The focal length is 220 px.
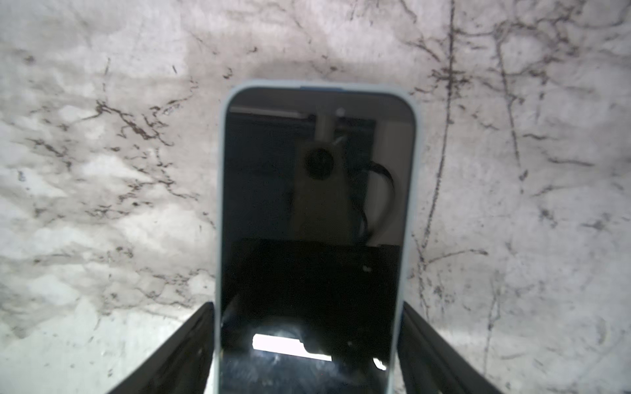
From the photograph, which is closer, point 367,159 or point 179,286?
point 367,159

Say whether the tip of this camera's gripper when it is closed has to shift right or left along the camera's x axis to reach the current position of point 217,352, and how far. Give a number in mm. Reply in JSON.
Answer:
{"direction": "left", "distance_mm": 36}

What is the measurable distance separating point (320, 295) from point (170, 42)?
11.5 centimetres

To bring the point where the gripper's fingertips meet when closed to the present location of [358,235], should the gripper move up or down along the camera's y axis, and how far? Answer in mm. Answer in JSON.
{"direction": "up", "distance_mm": 34}

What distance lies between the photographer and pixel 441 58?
87 millimetres

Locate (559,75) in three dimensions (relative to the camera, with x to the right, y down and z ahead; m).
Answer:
(0.098, -0.041, 0.085)

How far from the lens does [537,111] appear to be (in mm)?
87

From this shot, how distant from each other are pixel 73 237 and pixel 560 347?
0.22 m

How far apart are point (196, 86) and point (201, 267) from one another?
2.91 inches

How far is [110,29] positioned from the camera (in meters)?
0.09

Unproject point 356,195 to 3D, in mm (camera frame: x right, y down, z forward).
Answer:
(19, 2, 82)

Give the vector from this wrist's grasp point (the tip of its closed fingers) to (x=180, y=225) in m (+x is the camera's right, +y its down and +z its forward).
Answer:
(-0.055, -0.036, 0.004)

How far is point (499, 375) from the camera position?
0.10 meters

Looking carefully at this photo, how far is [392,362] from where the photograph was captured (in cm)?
8.8

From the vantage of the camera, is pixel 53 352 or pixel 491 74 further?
pixel 53 352

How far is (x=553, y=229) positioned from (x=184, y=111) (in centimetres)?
16.1

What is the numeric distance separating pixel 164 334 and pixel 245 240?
0.210ft

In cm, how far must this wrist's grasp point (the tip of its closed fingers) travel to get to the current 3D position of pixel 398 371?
5.1

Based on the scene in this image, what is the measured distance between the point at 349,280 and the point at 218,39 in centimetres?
10.5

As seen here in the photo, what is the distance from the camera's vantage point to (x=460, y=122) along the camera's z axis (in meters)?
0.09

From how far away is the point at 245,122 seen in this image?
0.08m

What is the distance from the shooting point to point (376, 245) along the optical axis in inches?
3.29

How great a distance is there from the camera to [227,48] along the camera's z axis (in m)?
0.09

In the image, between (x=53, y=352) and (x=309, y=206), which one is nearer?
(x=309, y=206)

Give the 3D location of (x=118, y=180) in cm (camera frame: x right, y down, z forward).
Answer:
(-8.3, -0.4, 9.8)
